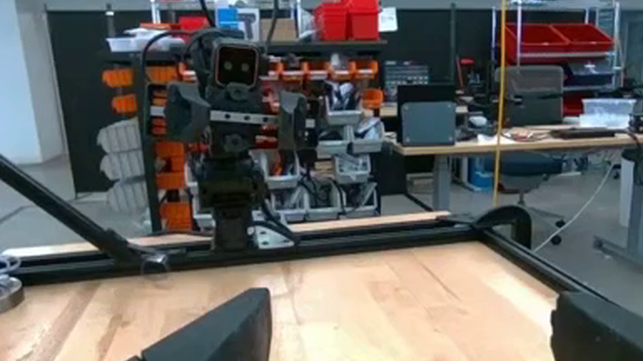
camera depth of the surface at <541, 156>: 10.4 feet
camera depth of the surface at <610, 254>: 10.0 feet
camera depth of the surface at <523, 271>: 2.2 feet
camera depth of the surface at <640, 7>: 17.2 feet
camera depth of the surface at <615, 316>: 0.3 feet
